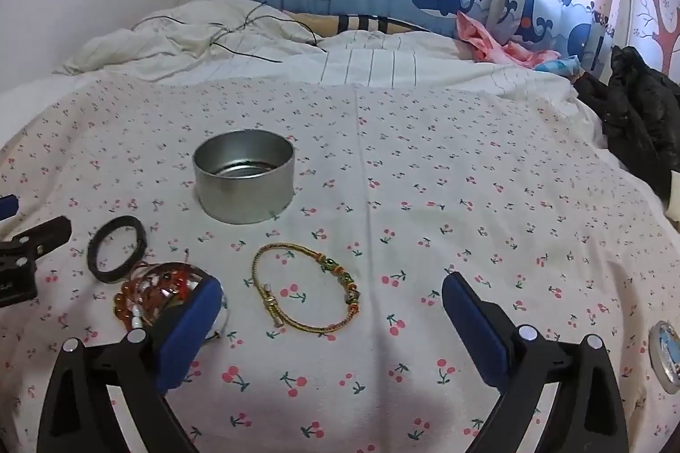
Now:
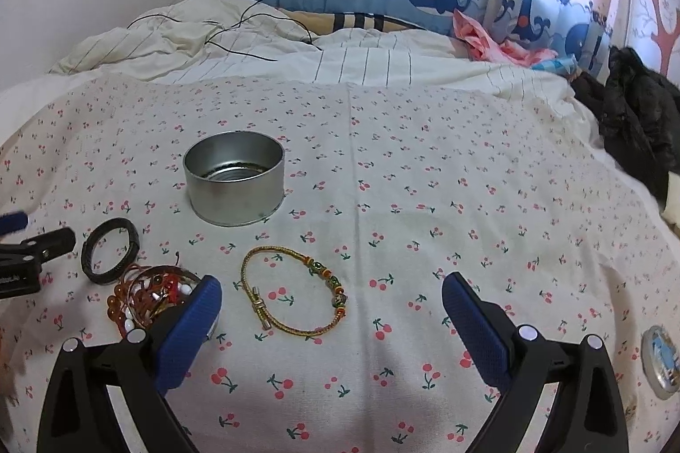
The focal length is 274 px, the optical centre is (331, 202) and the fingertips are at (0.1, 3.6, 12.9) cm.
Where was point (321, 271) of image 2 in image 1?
[333, 268]
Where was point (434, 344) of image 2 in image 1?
[448, 338]
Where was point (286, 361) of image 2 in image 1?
[299, 358]
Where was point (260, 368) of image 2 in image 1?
[272, 366]
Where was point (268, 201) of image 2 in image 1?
[278, 199]
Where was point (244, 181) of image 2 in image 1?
[255, 177]
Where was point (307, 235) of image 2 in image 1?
[318, 232]
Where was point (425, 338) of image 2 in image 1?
[439, 333]
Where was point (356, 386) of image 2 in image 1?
[371, 382]
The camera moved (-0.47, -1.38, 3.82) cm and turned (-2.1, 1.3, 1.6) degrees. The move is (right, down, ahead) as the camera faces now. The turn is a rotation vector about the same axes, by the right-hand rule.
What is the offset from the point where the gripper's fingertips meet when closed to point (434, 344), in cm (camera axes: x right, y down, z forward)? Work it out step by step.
Match in image 1: (448, 338)
Lens distortion: too large to triangulate
Depth by eye ≈ 15.4 cm
Right of the camera ≈ 6.8 cm
Down from the camera ≈ 9.4 cm
From the fingertips = (right, down, depth) - fingertips = (6.8, 9.4, 15.4) - (0.1, 3.6, 12.9) = (6.7, 5.8, 2.5) cm
Would closing now pinch that exact spot? no
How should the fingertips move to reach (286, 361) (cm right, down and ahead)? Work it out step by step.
Match in image 1: (299, 358)
Lens distortion: too large to triangulate
Depth by eye ≈ 14.9 cm
Right of the camera ≈ -2.9 cm
Down from the camera ≈ 10.0 cm
From the fingertips = (right, down, depth) - fingertips = (-2.9, 10.0, 14.9) - (0.1, 3.6, 12.9) = (-3.0, 6.4, 2.0) cm
Would closing now pinch that exact spot? no
